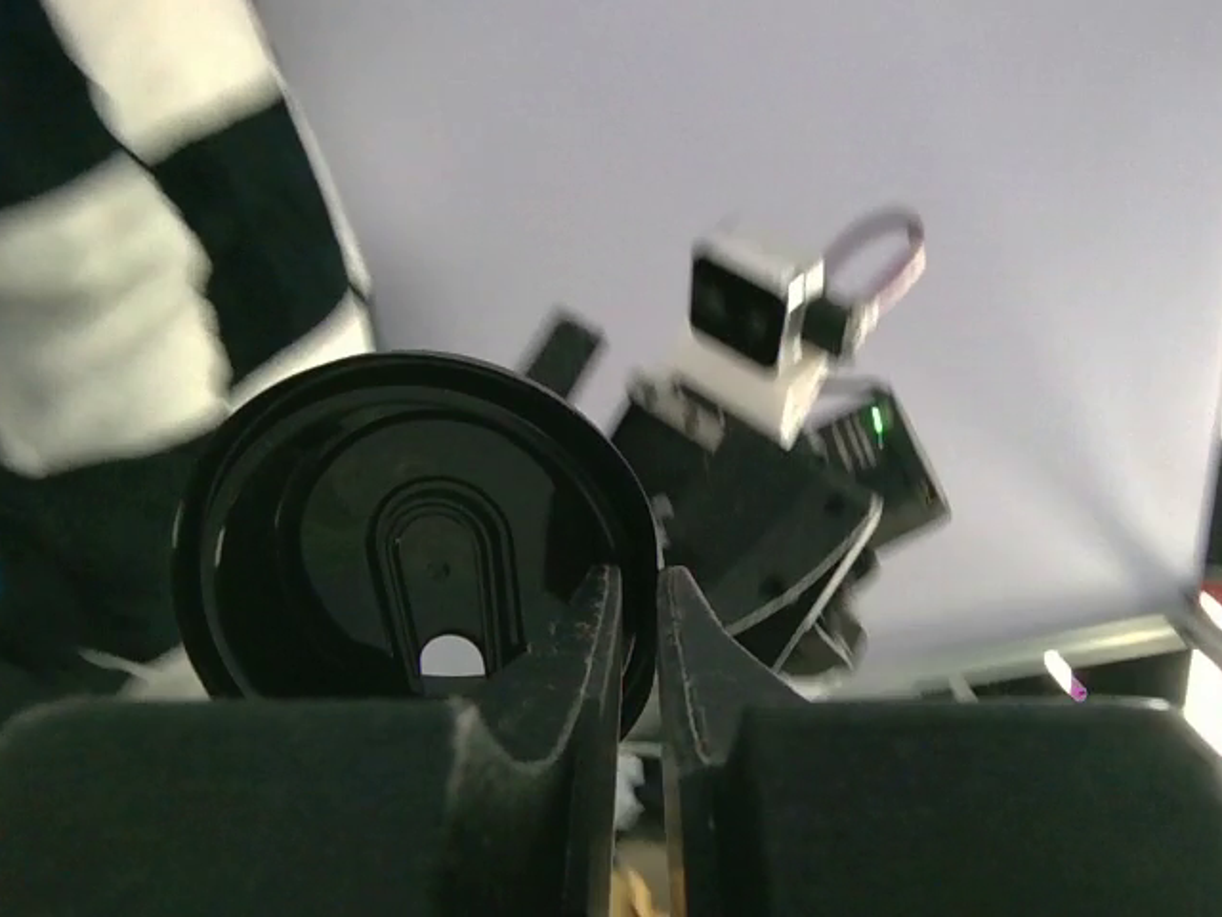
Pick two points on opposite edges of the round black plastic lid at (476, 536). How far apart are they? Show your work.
Physical size ≈ 8.4 cm
Opposite edges: (181, 512), (658, 552)
Size in pixels = sqrt((658 - 181)^2 + (552 - 512)^2) = 479 px
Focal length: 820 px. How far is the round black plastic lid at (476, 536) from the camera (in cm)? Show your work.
Depth = focal length * physical size / size in pixels = 820 * 8.4 / 479 = 14.4 cm
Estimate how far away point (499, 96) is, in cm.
68.2
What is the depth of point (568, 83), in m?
0.68
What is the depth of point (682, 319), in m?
0.77
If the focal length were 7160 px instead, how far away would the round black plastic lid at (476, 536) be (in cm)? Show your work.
Depth = focal length * physical size / size in pixels = 7160 * 8.4 / 479 = 125.6 cm
